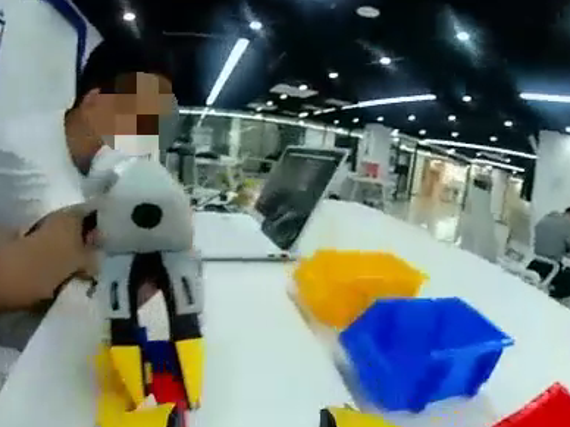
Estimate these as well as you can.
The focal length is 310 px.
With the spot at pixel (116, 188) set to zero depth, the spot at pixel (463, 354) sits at 4.7 centimeters.
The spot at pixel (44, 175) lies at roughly 42.4 centimeters from the camera.
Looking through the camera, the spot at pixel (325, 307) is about 40.9 centimeters away.
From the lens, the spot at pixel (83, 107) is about 46.8 centimeters away.
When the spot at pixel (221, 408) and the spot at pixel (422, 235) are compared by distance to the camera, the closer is the spot at pixel (221, 408).
